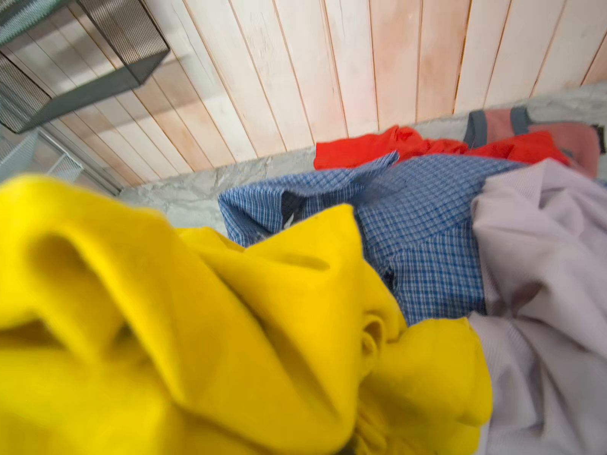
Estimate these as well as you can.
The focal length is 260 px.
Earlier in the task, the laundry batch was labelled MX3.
Which one is more distant from the lens: the spot at pixel 582,257 or the spot at pixel 278,24? Tell me briefly.
The spot at pixel 278,24.
What distance separates the blue checked shirt at 422,236 from the camera? Roughly is fine. Tell me briefly.
Around 266 millimeters.
How far does the lilac shirt at 563,276 lie from the point of view of this shot? Roughly is fine. Tell me briefly.
The lilac shirt at 563,276 sits about 162 millimeters away.
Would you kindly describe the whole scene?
Several crumpled fabric items in different colours and patterns are heaped together in front of the camera. Behind them are a grey surface and wooden boards, with a dark mesh object at the upper left.
What distance separates the spot at pixel 330,108 from the camera? Roughly is fine. Tell me briefly.
I'd say 520 millimeters.
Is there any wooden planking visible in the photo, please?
Yes, there are pale wooden planks visible in the background.
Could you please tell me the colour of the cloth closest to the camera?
The cloth closest to the camera is bright yellow.
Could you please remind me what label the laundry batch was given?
The label was MX3.
